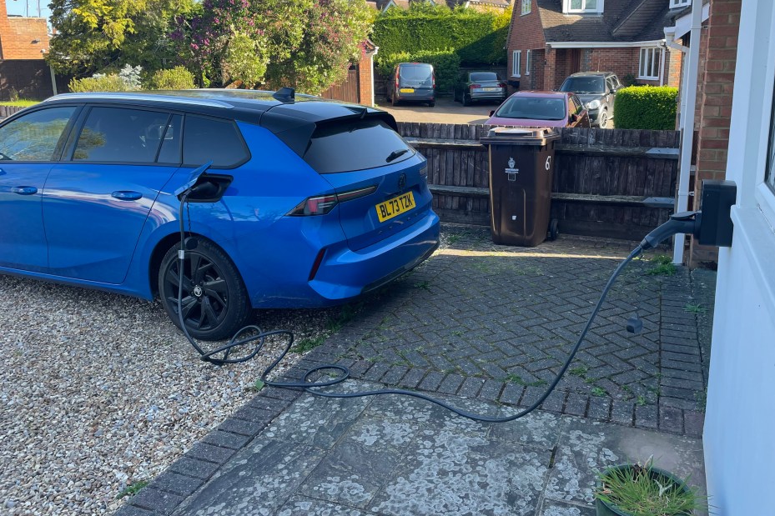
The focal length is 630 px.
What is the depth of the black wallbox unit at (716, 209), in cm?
259.8
